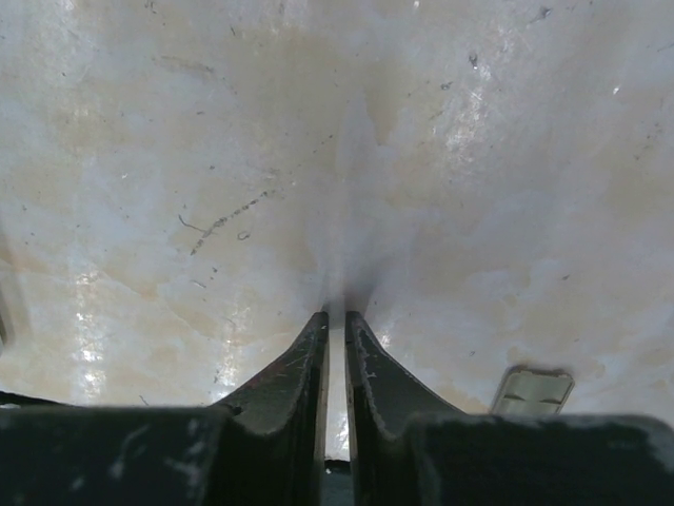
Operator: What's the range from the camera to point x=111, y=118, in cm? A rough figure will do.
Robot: 12 cm
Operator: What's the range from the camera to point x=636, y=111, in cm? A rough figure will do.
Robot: 11 cm
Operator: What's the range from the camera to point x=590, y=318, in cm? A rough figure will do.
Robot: 15 cm
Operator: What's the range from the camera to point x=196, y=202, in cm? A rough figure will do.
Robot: 13 cm
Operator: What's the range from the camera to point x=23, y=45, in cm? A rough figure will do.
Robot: 11 cm
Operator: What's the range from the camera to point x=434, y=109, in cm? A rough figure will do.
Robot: 12 cm
